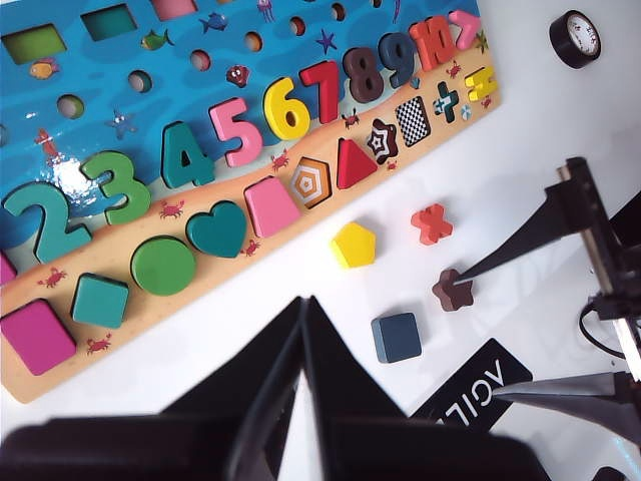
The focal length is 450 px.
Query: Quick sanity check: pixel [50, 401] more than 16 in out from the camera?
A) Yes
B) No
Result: B)
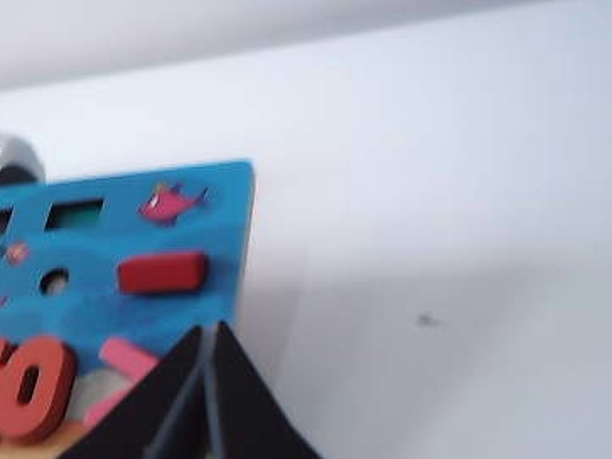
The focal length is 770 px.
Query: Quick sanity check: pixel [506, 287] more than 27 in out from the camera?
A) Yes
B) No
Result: B)
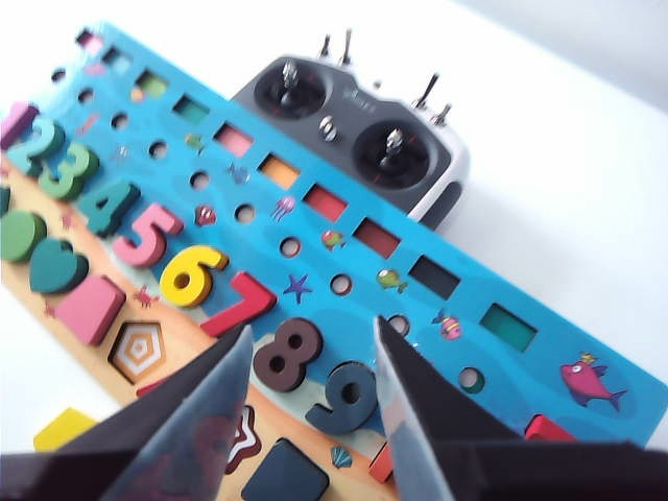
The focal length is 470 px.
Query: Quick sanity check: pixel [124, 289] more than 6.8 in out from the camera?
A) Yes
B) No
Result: A)
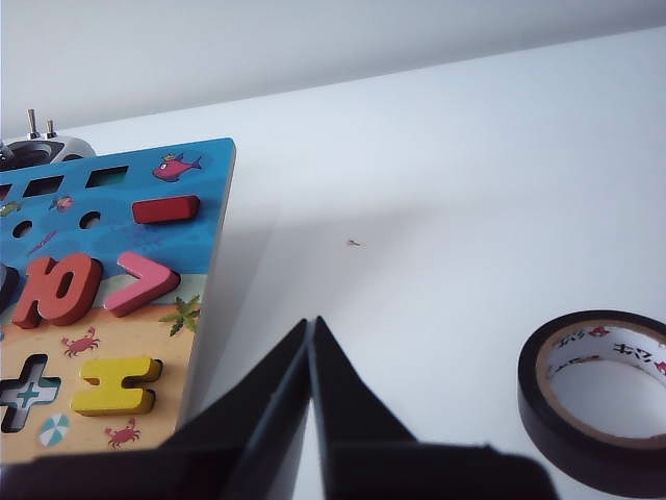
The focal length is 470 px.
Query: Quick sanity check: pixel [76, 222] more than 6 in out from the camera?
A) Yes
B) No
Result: A)
